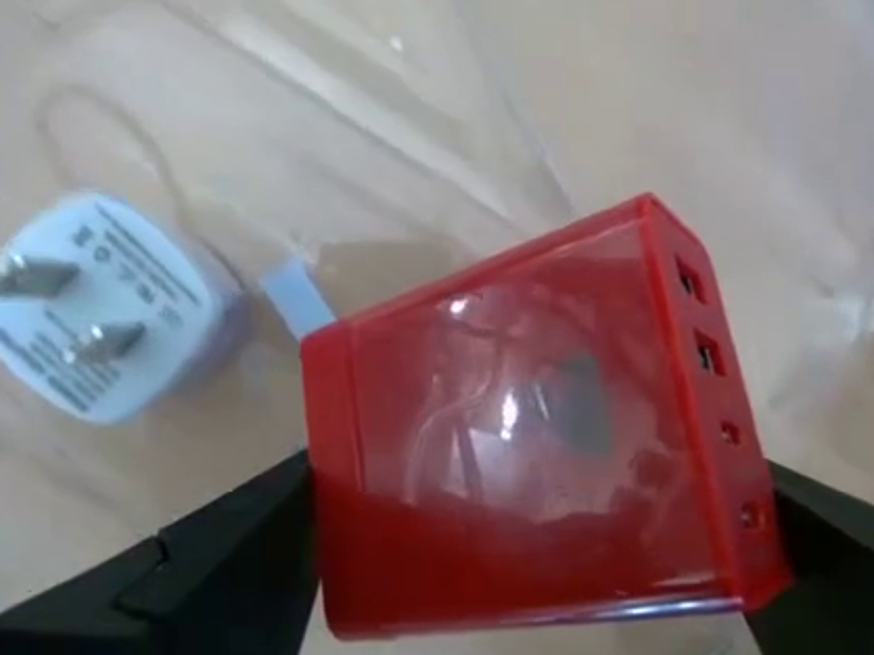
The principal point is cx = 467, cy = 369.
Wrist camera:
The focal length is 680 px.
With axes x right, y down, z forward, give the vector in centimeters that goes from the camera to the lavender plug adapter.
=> (-5.3, -0.8, 10.0)
